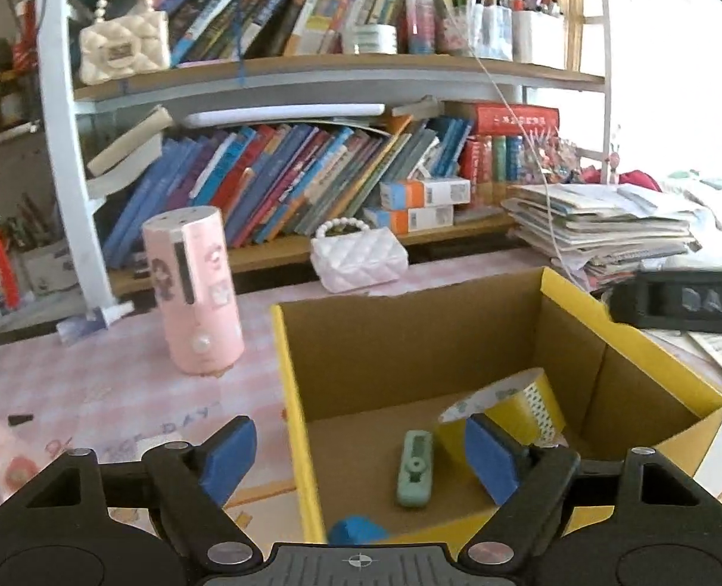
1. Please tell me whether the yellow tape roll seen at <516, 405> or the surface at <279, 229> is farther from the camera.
The surface at <279, 229>.
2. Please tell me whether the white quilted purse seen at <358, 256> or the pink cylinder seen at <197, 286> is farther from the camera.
The white quilted purse.
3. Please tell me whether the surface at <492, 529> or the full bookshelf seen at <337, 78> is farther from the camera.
The full bookshelf seen at <337, 78>.
